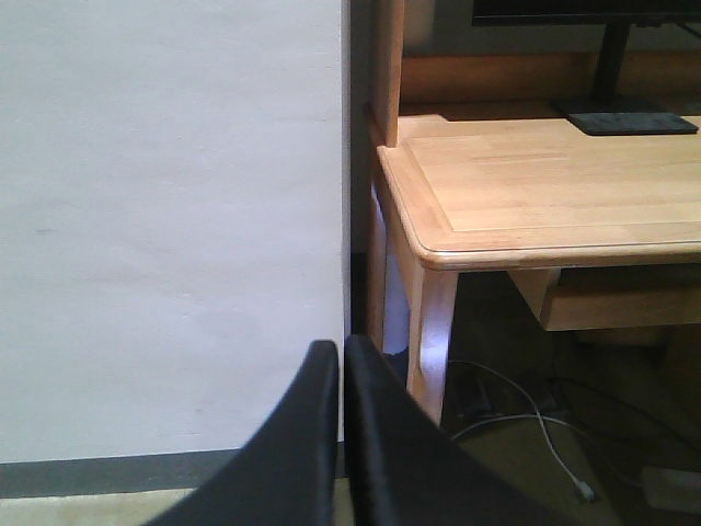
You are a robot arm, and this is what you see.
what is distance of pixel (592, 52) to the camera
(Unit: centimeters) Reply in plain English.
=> In this image, the depth of pixel (592, 52) is roughly 97.8cm.
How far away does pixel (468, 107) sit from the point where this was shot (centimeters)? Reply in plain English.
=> In camera coordinates, pixel (468, 107) has a depth of 94.8cm.
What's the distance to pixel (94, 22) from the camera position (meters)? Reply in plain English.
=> The distance from the camera to pixel (94, 22) is 0.673m.
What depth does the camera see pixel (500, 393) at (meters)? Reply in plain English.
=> Pixel (500, 393) has a depth from the camera of 1.348m.
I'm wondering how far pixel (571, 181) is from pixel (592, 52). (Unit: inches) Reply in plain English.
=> Pixel (592, 52) and pixel (571, 181) sit about 17.0in from each other.
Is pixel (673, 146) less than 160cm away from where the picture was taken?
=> Yes.
